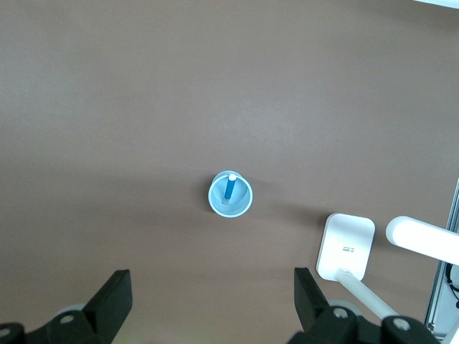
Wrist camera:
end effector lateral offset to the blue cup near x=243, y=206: Right: 4.0cm.
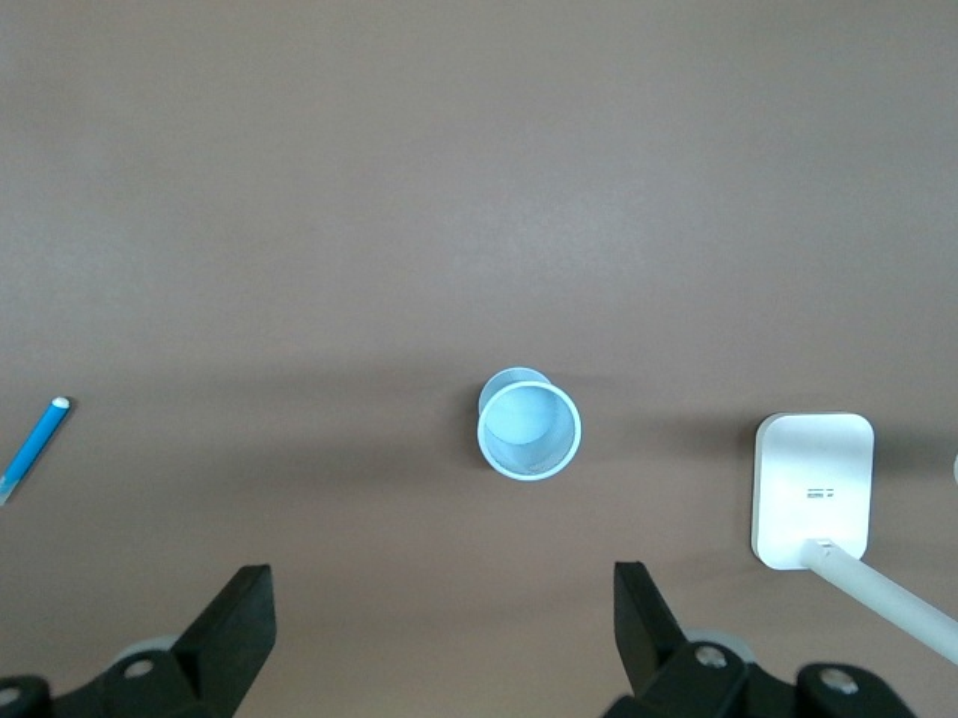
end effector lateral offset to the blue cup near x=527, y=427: Right: 6.0cm.
